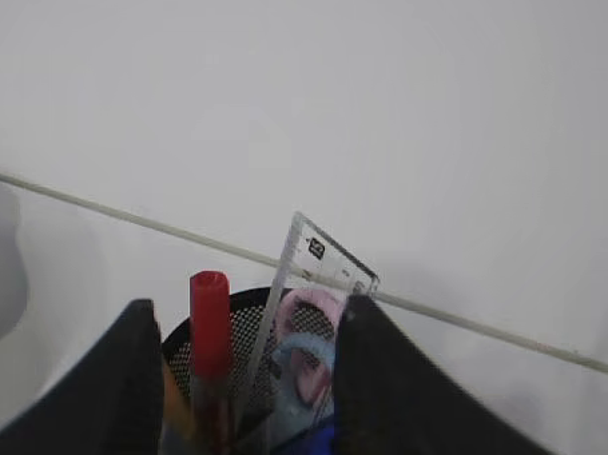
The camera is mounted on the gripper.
[request] If the jaws kept going straight ahead, would they pass within 1 inch of the pen holder near <251, 318>?
[reply] No
[request] Could you tell me the side and height adjustment to line the gripper up with the red-capped glue near <211, 332>?
[reply] 0.4 inches to the left, 1.9 inches down
[request] Robot, how far forward along the approach axis is the pen holder near <251, 318> from your fingertips?
[reply] 3.0 inches
